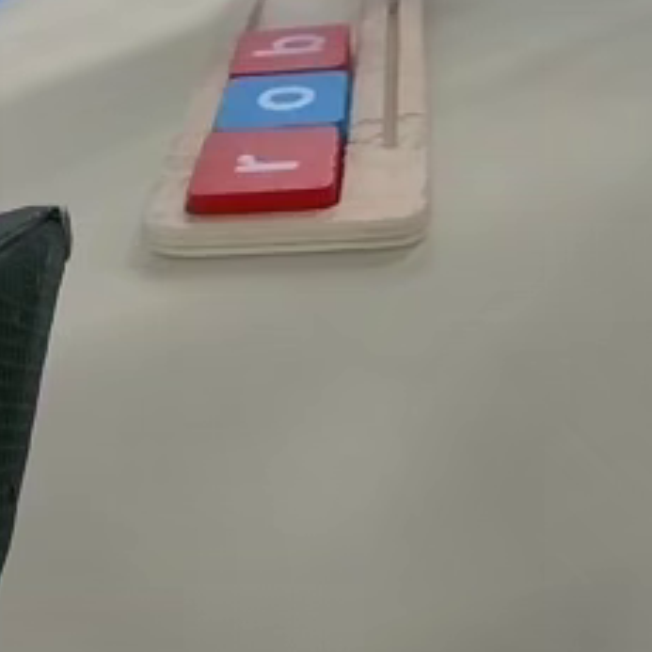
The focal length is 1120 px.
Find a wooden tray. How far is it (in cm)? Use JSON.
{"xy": [379, 213], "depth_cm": 23.0}
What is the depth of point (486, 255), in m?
0.22
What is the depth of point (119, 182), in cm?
26.1
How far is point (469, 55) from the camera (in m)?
0.31
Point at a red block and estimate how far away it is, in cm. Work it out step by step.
Location: (246, 170)
Endpoints: (194, 175), (340, 167)
Span in pixels = sqrt((340 - 194)**2 + (175 - 167)**2) = 146 px
True span ~ 3.2 cm
Depth = focal length * true span / span in pixels = 1120 * 3.2 / 146 = 24.5 cm
